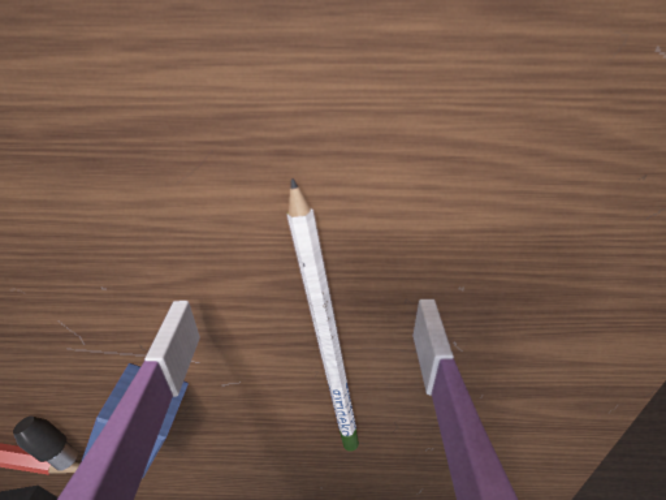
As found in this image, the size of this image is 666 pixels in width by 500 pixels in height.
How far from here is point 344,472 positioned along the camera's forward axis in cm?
21.3

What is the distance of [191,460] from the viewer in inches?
8.25

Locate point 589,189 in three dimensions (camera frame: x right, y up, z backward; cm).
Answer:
(7.8, 1.8, -11.2)

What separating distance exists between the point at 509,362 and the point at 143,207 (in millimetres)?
154

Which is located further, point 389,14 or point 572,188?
point 572,188

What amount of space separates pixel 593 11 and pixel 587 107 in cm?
2.3

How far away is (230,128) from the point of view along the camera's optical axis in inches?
4.12

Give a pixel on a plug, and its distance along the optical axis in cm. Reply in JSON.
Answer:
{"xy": [44, 443], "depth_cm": 18.2}

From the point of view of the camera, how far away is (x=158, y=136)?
0.106 meters

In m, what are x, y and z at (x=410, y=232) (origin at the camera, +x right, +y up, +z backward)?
(0.026, 0.006, -0.122)

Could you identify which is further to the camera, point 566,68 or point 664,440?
point 664,440

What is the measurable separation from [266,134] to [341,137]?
22 mm

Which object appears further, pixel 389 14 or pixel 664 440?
pixel 664 440

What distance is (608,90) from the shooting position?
0.317 feet

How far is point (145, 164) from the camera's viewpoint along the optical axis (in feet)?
0.366

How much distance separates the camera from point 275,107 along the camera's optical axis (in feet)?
0.332

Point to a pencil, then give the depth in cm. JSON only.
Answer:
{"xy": [321, 310], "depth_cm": 13.2}

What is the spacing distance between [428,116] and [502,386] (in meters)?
0.127

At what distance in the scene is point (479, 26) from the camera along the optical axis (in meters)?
0.090
